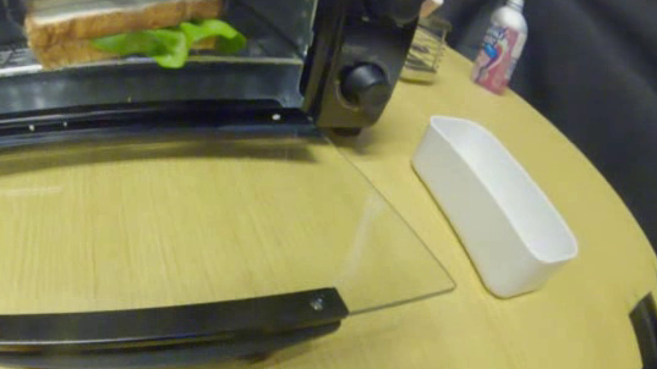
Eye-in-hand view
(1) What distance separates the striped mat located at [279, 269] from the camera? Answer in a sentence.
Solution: I can't answer that: there isn't a striped mat in the photo.
(2) Can the camera see the black door handle right now? Answer yes or no.
Solution: yes
